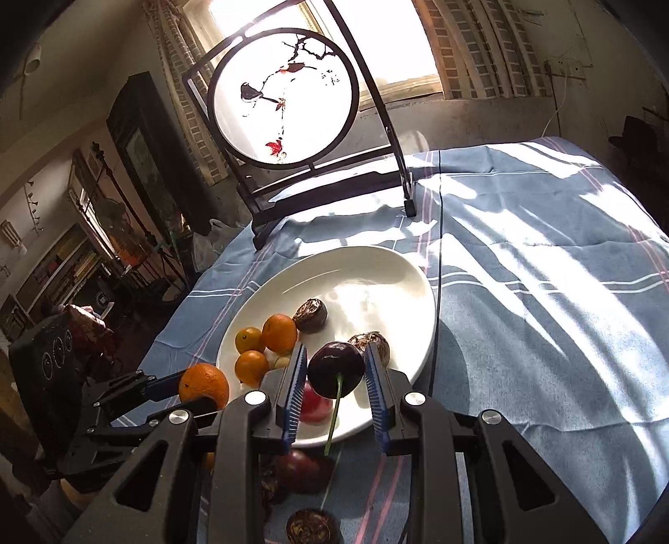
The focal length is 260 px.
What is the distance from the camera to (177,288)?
2.18m

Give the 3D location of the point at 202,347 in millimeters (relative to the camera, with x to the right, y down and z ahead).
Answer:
(-217, 102, 370)

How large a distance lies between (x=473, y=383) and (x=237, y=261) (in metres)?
0.51

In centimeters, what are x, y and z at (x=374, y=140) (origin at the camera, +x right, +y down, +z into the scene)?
(17.2, -65.4, 102.7)

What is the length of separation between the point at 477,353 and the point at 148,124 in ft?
6.19

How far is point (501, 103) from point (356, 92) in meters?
0.77

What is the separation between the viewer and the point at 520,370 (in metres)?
0.17

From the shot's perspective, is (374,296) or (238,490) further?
(374,296)

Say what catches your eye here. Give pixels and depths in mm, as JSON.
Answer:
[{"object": "dark cherry", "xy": [336, 368], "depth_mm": 118}]

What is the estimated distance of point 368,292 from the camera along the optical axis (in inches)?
11.95

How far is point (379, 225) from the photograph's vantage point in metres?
0.43

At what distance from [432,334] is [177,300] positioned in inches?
96.01

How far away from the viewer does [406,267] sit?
275 millimetres

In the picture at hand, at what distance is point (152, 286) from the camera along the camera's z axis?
2632 mm

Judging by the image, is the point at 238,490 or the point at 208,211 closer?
the point at 238,490

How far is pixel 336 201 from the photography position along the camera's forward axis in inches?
20.08

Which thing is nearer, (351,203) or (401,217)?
(401,217)

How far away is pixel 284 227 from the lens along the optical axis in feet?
1.82
